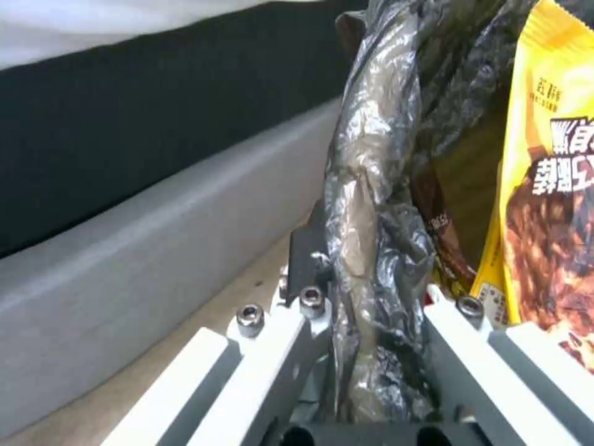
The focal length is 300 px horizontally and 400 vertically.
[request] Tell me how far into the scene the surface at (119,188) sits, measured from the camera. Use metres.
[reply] Its depth is about 0.275 m.
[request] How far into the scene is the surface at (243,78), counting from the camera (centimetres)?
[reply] The surface at (243,78) sits about 31.9 cm away.
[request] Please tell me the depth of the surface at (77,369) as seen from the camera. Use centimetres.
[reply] Around 28.0 cm.
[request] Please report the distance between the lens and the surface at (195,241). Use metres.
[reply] That's 0.328 m.
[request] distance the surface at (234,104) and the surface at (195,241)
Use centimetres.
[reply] Straight line: 11.8 cm.
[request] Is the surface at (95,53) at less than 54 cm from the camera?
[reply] Yes.
